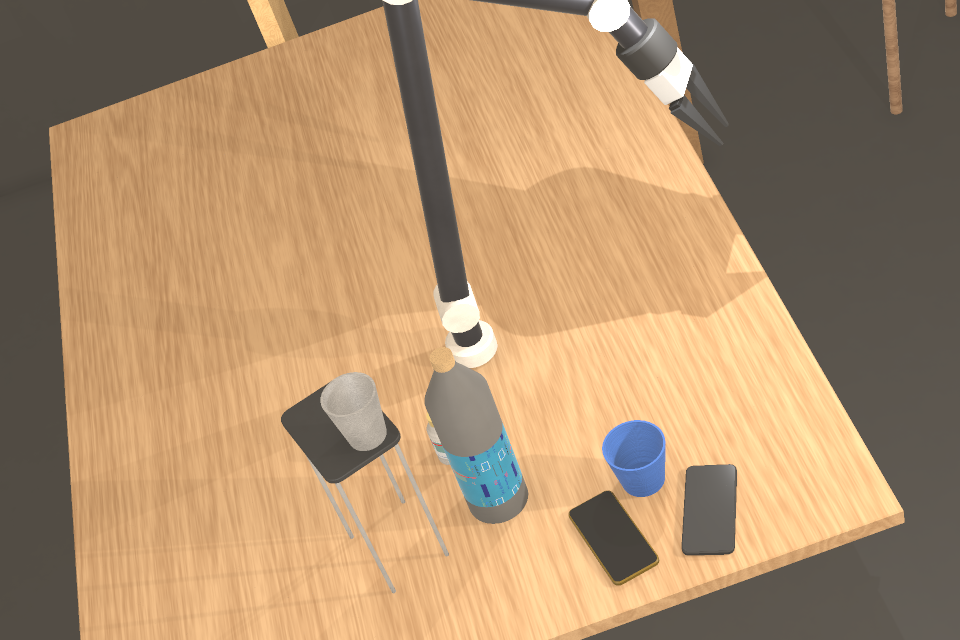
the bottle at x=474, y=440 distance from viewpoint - 2.02 m
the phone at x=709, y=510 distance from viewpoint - 2.07 m
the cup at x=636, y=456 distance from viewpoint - 2.15 m
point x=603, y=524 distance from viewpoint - 2.10 m
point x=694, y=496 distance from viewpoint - 2.09 m
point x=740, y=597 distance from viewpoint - 2.85 m
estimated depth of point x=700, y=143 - 3.73 m
